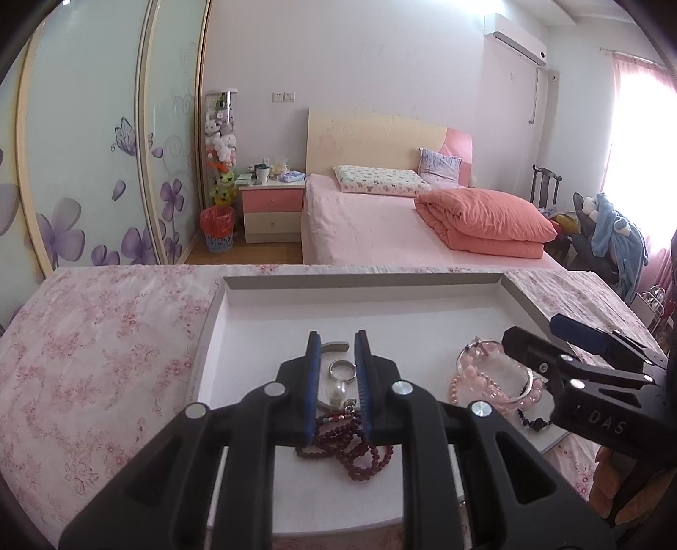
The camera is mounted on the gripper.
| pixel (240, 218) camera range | 6.2 ft. |
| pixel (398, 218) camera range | 4.4 ft. |
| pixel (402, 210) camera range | 4.8 ft. |
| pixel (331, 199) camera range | 4.9 ft. |
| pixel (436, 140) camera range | 6.2 ft. |
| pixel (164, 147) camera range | 3.8 ft. |
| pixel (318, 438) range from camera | 0.5 ft. |
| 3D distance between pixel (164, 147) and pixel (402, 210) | 4.9 ft. |
